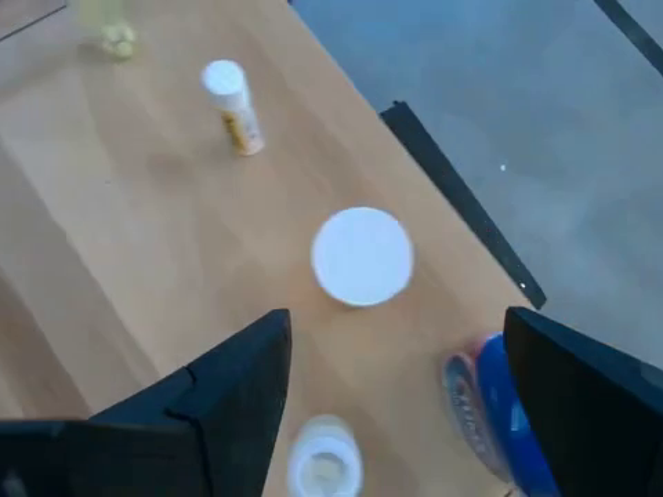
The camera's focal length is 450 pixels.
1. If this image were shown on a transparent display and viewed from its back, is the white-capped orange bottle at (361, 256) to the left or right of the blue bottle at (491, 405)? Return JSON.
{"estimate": "right"}
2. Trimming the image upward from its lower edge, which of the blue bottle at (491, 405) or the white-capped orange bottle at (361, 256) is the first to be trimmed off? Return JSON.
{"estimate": "the blue bottle"}
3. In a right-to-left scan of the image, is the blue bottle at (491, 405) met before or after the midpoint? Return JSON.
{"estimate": "before"}
